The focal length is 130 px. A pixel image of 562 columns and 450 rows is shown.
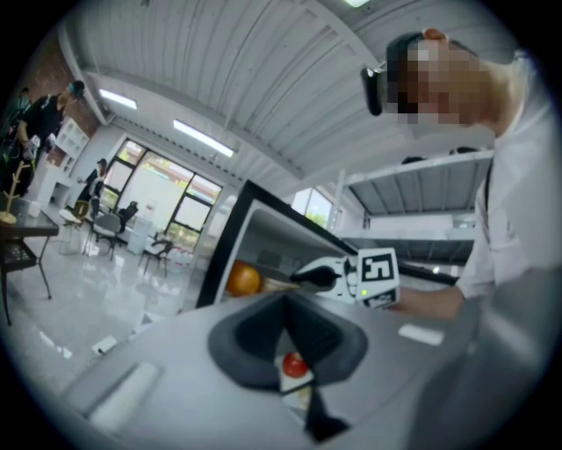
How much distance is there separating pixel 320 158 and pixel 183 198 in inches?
138.26

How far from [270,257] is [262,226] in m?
0.181

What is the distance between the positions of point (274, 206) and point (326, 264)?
15.9 centimetres

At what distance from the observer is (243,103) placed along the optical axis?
1.456 meters

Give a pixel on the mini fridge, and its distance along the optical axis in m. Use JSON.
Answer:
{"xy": [227, 256], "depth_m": 0.167}

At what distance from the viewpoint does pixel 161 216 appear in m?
2.770

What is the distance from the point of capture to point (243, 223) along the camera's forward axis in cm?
18.1

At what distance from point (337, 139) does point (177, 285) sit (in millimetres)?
3783

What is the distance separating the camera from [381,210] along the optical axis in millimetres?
1103

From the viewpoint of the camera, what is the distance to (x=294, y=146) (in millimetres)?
2035

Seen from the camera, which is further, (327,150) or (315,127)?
(327,150)

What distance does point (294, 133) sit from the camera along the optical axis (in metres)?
1.777

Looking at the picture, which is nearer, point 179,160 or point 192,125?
point 192,125

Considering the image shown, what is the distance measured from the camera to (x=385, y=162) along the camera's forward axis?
1.409m

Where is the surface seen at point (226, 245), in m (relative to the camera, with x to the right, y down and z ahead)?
(-0.074, 0.028, 0.166)

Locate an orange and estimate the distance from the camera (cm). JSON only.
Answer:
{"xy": [244, 279], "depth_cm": 20.1}

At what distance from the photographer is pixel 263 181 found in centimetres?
349.8

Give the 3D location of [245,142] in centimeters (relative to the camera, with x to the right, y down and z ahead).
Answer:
(-61.3, -137.9, 197.9)

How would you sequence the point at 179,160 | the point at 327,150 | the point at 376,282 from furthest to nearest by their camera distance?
the point at 179,160, the point at 327,150, the point at 376,282
